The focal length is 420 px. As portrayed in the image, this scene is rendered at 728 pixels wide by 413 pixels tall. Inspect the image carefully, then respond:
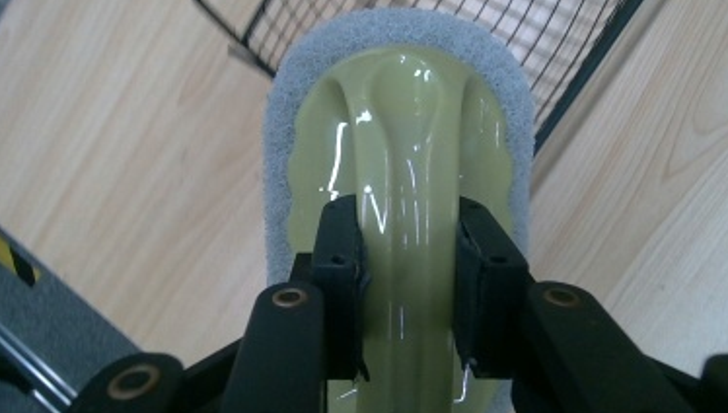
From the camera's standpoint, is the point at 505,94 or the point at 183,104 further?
the point at 183,104

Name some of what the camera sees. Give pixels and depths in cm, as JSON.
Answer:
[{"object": "scrubber", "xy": [403, 131], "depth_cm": 8.7}, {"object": "basket", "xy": [571, 32], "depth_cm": 24.8}]

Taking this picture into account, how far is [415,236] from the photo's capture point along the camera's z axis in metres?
0.09

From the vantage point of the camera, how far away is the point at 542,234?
248 mm

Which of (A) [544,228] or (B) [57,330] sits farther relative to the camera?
(B) [57,330]

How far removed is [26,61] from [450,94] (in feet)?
1.28

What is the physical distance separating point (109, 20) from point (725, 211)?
1.391 feet

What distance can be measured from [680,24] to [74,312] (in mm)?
1299

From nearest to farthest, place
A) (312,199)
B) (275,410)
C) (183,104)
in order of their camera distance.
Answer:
(275,410)
(312,199)
(183,104)

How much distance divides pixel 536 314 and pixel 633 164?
8.55 inches

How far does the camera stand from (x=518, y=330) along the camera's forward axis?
0.07m

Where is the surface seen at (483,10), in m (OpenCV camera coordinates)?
(0.074, -0.120, 0.260)

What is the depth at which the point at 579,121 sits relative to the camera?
0.810ft

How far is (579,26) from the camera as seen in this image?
248 millimetres

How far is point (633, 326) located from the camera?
23.6cm

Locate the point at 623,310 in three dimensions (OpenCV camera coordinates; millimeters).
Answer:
(146, 58, 237)

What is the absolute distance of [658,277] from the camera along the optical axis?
9.23 inches

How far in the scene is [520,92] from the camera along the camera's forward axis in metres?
0.10
